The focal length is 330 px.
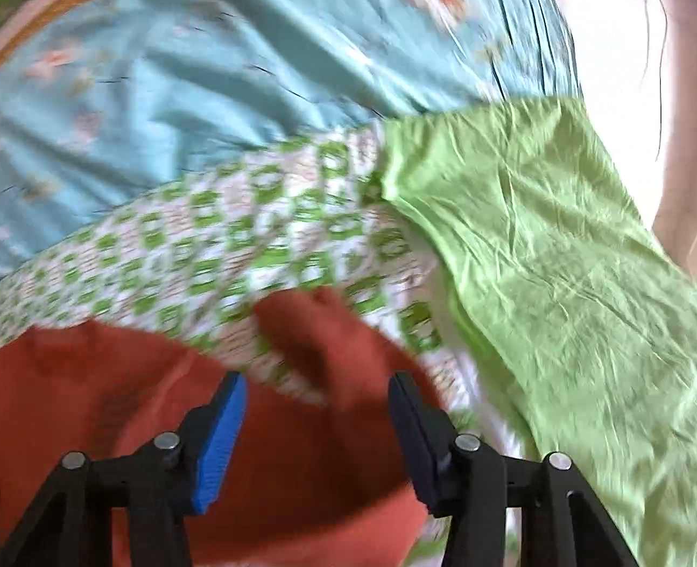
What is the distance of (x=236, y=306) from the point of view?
0.298 metres

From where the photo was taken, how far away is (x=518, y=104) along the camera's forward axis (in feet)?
1.291

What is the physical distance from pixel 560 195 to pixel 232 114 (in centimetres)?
43.7

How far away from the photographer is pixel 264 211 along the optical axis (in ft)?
1.192

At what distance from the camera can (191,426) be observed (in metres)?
0.080

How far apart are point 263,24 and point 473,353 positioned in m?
0.402

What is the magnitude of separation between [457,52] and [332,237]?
0.317 meters

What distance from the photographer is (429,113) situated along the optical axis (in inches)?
15.06

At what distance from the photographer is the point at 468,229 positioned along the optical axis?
1.092 ft

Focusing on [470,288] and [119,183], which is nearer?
[470,288]

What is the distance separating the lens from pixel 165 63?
284 millimetres

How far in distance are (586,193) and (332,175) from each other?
361mm

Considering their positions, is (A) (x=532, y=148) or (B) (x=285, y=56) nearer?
(B) (x=285, y=56)

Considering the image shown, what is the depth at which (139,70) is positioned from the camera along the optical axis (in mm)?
275

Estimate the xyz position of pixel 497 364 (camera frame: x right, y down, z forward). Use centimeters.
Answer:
(11.7, 6.1, 23.2)

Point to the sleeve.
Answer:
(319, 336)

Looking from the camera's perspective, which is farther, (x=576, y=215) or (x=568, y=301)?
(x=576, y=215)

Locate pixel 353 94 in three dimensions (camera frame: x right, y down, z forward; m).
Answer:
(0.011, -0.233, 0.361)
